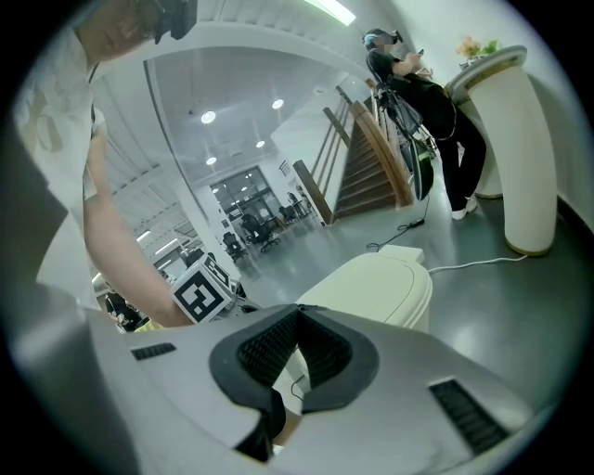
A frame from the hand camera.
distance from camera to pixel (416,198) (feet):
4.4
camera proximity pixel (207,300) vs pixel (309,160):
pixel (207,300)
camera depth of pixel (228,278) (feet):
0.7
